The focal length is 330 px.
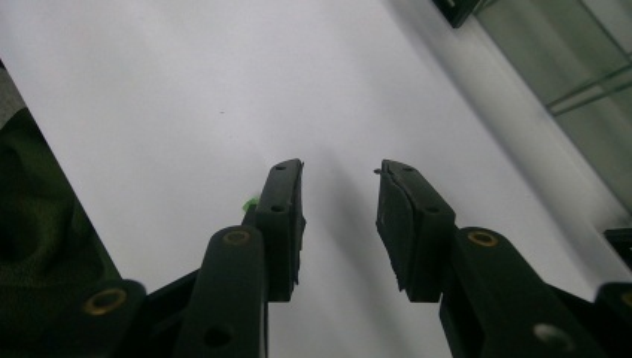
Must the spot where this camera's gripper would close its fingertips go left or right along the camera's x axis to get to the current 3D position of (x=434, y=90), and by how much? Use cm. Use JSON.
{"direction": "right", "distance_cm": 3.8}

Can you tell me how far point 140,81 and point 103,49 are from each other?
25 mm

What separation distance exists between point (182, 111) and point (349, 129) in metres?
0.073

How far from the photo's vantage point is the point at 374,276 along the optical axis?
128 mm

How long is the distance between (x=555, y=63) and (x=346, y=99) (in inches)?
3.11

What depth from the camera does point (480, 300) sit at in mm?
53

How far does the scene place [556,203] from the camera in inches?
4.73

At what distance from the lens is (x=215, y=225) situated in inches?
5.41

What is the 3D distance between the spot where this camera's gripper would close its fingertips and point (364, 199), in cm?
2.0

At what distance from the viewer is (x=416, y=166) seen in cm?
12.8

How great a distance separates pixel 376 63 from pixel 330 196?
57 mm

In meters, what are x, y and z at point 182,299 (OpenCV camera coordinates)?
(-0.027, 0.024, 0.065)

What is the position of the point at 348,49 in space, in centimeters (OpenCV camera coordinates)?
(1.3, -5.3, 13.3)

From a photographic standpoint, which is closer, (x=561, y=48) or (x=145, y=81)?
(x=561, y=48)

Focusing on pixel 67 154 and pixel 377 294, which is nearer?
pixel 377 294

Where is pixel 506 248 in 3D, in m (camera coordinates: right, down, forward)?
(0.037, 0.014, 0.062)

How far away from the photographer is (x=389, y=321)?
12.6 cm

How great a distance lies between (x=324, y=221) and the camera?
0.131 m

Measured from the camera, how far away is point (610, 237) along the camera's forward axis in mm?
110

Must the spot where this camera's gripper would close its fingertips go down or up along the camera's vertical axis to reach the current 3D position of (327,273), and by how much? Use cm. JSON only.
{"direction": "down", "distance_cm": 3.2}

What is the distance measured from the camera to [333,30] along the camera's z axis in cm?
13.5

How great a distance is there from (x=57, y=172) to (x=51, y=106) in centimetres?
9.7

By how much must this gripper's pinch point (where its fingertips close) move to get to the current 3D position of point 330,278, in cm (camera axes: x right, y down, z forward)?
(-0.3, 3.3, 1.7)

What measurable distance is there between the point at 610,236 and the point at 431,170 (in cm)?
6.2

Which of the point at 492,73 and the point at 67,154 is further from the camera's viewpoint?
the point at 67,154
